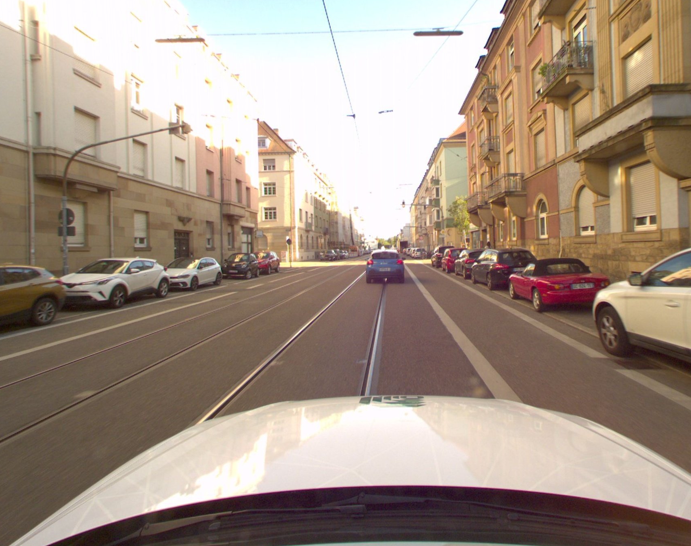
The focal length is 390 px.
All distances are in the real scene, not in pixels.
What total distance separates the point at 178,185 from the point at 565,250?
21.8 meters

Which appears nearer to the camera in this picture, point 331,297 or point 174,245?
point 331,297

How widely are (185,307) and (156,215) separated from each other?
472 inches

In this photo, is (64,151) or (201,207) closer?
(64,151)

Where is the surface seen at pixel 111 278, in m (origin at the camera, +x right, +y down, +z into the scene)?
(-7.18, 0.13, 13.14)

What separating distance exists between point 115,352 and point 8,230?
10814 mm

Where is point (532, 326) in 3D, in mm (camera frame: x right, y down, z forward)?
(3739, 1039, 7573)

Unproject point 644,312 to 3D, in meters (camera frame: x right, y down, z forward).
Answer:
(3.80, 0.50, 4.68)

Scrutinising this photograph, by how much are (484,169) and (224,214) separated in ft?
65.5

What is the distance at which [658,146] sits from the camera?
335 inches

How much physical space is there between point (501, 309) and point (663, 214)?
197 inches

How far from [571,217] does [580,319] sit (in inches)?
360

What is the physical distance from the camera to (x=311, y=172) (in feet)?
208

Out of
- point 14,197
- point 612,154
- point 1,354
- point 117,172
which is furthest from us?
point 117,172

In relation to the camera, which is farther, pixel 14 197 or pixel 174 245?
pixel 174 245

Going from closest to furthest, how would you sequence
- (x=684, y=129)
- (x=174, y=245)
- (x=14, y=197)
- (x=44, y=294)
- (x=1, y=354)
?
(x=1, y=354)
(x=684, y=129)
(x=44, y=294)
(x=14, y=197)
(x=174, y=245)

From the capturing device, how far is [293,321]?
28.2 feet

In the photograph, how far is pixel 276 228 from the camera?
53.3m

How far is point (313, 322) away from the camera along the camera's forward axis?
841 cm

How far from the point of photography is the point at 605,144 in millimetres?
10383

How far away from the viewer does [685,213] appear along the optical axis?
8.81 m

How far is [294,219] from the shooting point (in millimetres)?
52966

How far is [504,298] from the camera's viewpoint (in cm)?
1170
